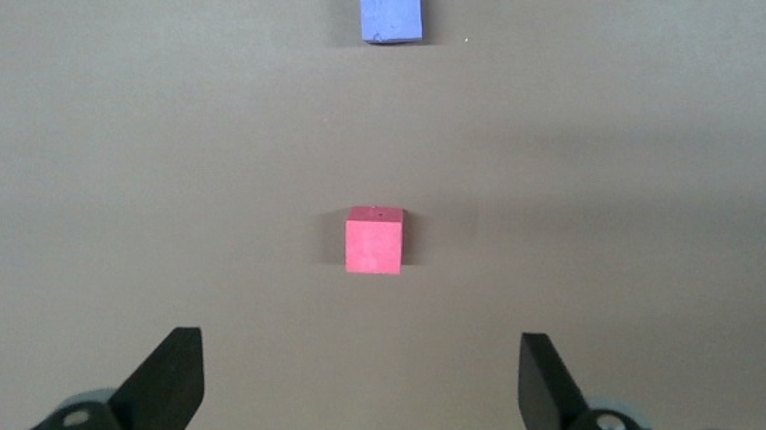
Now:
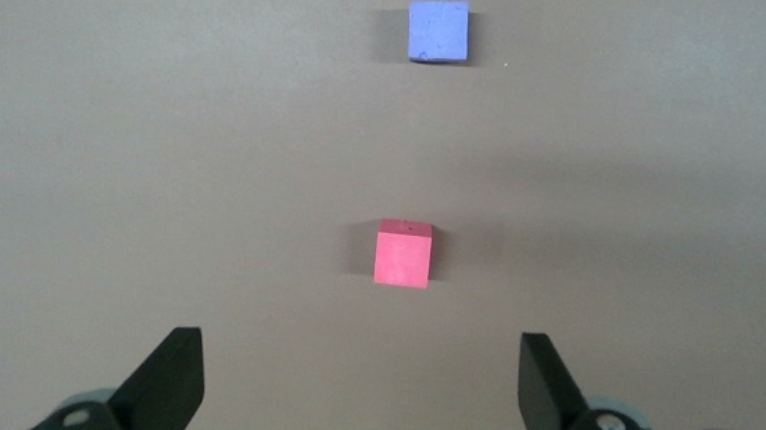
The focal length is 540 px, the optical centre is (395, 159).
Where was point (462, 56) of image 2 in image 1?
[417, 34]
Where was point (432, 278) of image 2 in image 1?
[406, 263]
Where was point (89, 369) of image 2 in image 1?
[74, 376]
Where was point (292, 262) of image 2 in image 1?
[265, 257]
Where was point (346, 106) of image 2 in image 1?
[306, 94]
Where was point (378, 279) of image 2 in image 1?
[350, 268]
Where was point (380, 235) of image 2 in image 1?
[349, 223]
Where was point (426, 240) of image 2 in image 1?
[396, 226]
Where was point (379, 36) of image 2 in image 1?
[334, 21]
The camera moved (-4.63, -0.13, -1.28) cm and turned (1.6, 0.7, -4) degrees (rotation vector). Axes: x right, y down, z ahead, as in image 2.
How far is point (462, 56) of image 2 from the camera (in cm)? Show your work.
In image 1: (417, 34)
Lens distortion: small
With the camera's turn undone = (417, 34) rotated by (-1.6, -0.7, 4) degrees = (418, 51)
Disparity in x = 418 − 462 = -44 px
Pixels from centre = 418 − 395 = 23 px
Depth = (focal length × move right − pixels from centre × move ahead) / disparity = (540 × (-4.63) − 23 × (-1.28)) / (-44) = (-2500.2 − (-29.44)) / (-44) = -2470.76 / (-44) = 56.2 cm
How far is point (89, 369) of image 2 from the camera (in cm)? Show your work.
In image 1: (74, 376)
Lens distortion: small
With the camera's turn undone = (74, 376) rotated by (-1.6, -0.7, 4) degrees = (46, 372)
Disparity in x = 46 − 89 = -43 px
Pixels from centre = 46 − 395 = -349 px
Depth = (focal length × move right − pixels from centre × move ahead) / disparity = (540 × (-4.63) − (-349) × (-1.28)) / (-43) = (-2500.2 − 446.72) / (-43) = -2946.92 / (-43) = 68.5 cm
